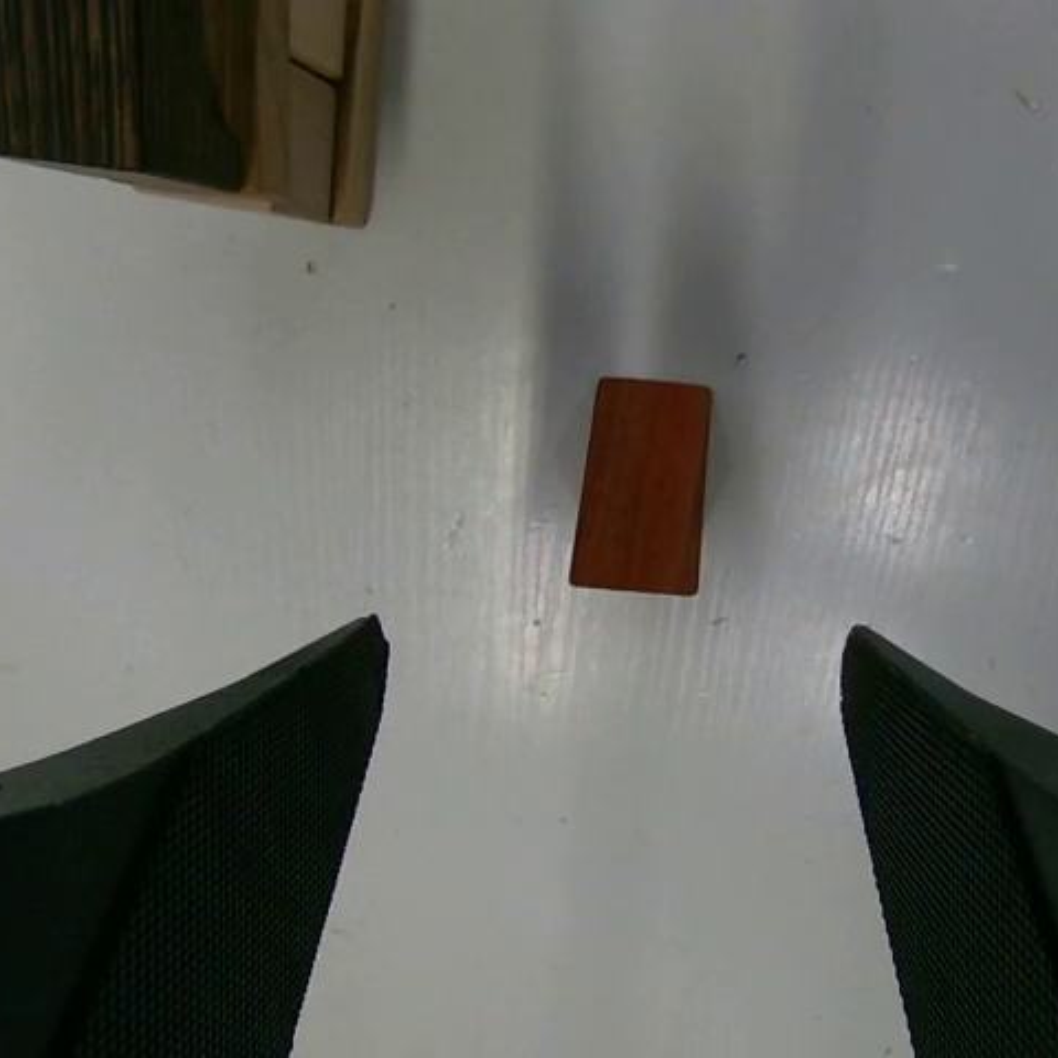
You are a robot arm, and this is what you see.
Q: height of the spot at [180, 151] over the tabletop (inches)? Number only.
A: 3.1
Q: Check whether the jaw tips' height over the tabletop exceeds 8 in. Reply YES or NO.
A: NO
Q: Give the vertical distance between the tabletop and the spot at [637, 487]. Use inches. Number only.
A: 1.2
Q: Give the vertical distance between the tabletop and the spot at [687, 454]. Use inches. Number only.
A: 0.8
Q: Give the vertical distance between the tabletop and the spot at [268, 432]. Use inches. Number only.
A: 0.0
